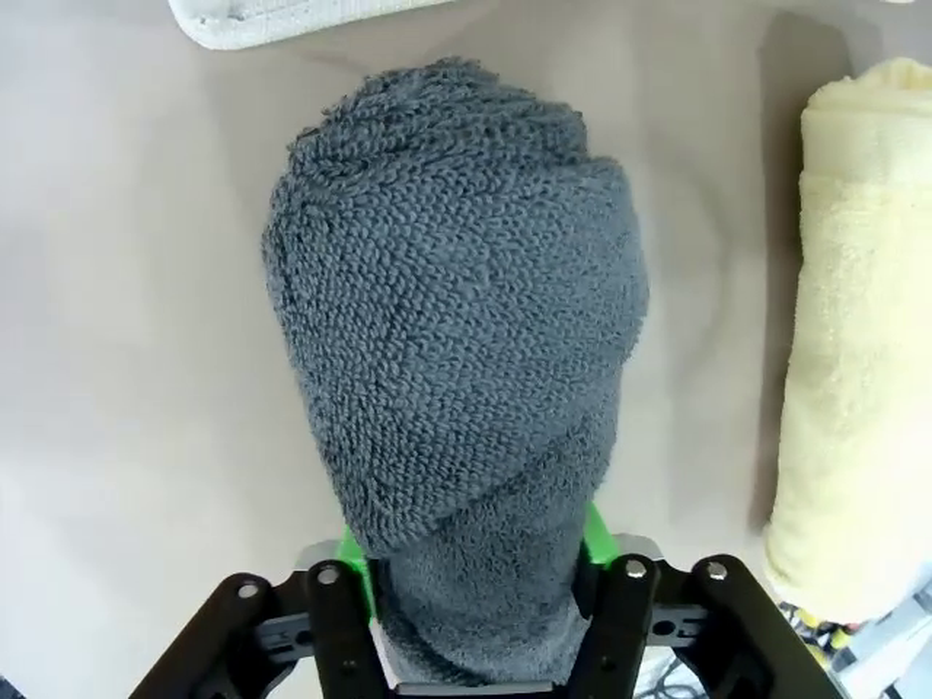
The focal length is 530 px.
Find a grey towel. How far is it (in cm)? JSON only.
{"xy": [459, 351], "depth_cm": 8.7}
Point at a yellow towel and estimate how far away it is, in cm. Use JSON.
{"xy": [852, 335], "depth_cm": 13.3}
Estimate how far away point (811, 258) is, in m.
0.144
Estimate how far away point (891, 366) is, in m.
0.125
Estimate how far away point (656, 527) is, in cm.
20.7
